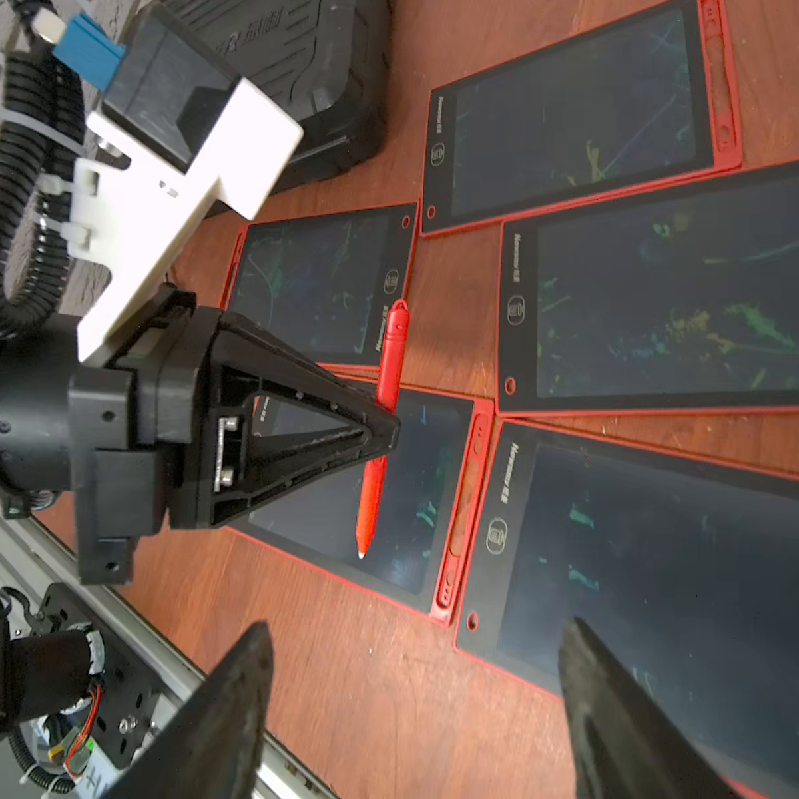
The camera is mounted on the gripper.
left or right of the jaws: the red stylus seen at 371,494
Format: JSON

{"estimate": "left"}

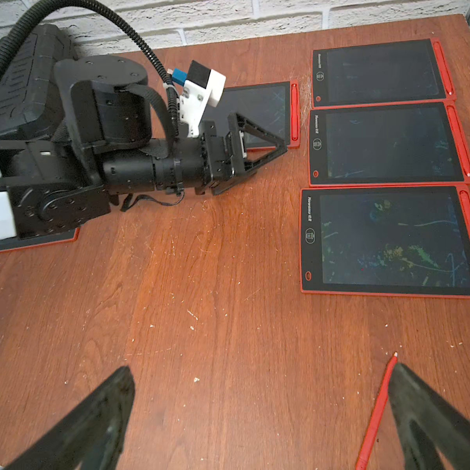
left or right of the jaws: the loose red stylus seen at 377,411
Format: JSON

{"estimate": "right"}

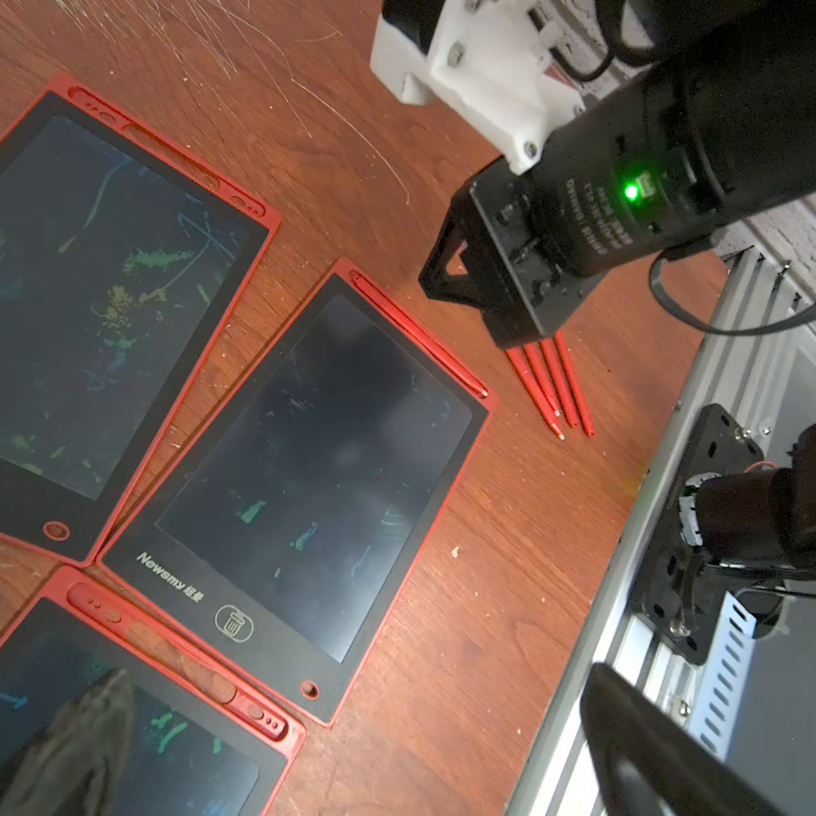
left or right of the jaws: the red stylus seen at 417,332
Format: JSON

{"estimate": "right"}

